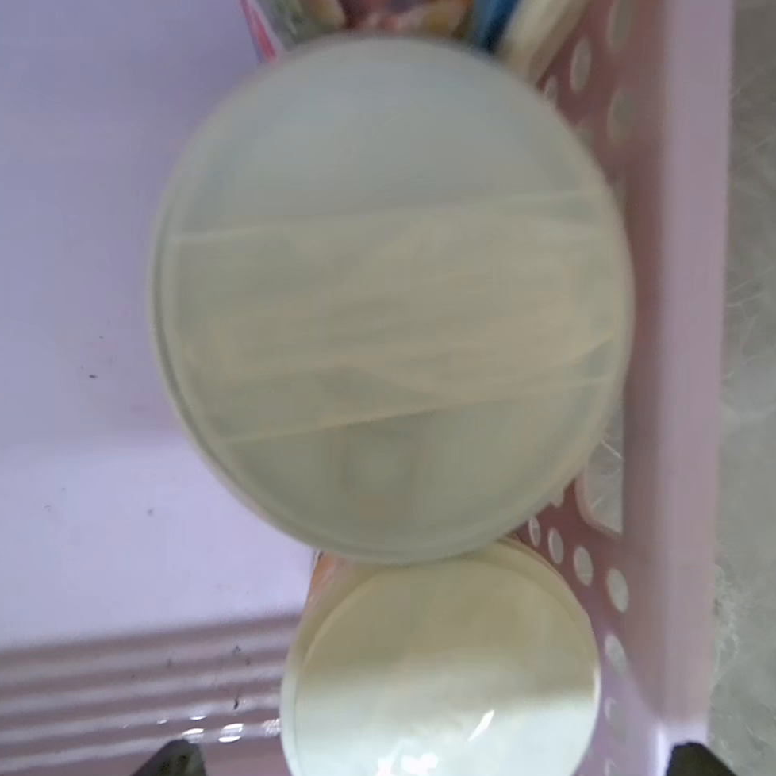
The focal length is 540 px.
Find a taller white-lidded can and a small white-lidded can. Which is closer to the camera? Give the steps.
Taller white-lidded can: pixel (389, 316), depth ≈ 8.1 cm
Small white-lidded can: pixel (439, 712), depth ≈ 10.7 cm
Comparison: 8.1 < 10.7
Answer: taller white-lidded can
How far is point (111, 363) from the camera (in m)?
0.155
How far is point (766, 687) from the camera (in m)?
0.211
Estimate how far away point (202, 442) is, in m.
0.084
